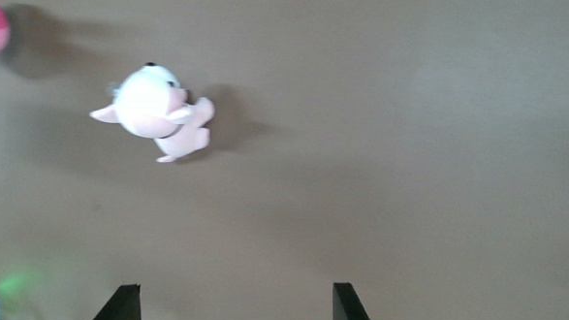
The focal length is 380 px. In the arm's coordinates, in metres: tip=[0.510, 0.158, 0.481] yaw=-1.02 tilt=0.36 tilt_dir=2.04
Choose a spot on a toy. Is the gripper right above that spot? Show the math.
Toy: pixel (149, 107)
Spot straight below the gripper: (354, 167)
Offset right in the picture ≈ -0.279 m
Offset up in the picture ≈ 0.101 m
Picture right, in the arm's axes = (cos(yaw), sin(yaw)) = (cos(-1.02), sin(-1.02)) = (0.523, -0.852)
Picture up, in the arm's axes = (-sin(yaw), cos(yaw)) = (0.852, 0.523)
Move = offset right · picture right + offset up · picture up = -0.279 · (0.523, -0.852) + 0.101 · (0.852, 0.523) = (-0.060, 0.291) m
New position = tip + move = (0.510, 0.158) + (-0.060, 0.291) = (0.450, 0.449) m
Length of the move = √((-0.060)² + 0.291²) = 0.297 m
Lined up (within 0.02 m)? 0.297 ≥ 0.02, so no
